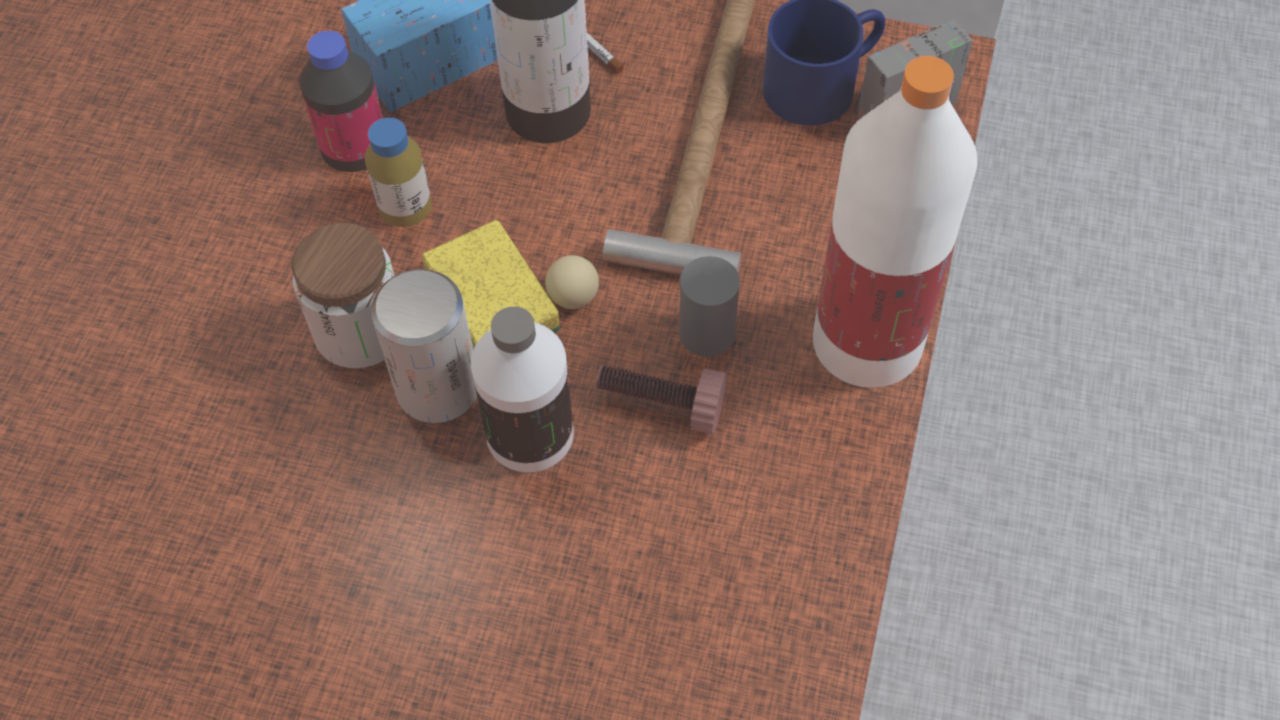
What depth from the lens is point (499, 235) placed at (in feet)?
3.923

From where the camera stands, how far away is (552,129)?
126.3cm

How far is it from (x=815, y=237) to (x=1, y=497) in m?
0.673

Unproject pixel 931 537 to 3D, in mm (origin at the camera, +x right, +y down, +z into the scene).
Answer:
(374, 228, 1880)

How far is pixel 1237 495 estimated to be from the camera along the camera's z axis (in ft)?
6.250

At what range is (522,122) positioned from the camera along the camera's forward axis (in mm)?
1263

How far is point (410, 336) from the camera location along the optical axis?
40.67 inches

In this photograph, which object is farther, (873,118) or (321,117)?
(321,117)

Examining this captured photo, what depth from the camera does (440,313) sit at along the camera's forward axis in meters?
1.043

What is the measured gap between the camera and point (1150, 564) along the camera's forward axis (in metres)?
1.857

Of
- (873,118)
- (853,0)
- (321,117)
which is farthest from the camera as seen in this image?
(853,0)

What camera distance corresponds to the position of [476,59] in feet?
4.300

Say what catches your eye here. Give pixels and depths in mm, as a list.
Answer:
- bottle [523, 392]: 1017 mm
- can [426, 344]: 1034 mm

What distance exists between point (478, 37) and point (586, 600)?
524 mm

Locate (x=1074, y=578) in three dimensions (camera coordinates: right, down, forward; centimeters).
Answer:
(54.9, 27.6, 184.8)

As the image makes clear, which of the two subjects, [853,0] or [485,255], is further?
[853,0]

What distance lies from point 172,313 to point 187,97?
9.12 inches

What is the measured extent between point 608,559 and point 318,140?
45.0 centimetres
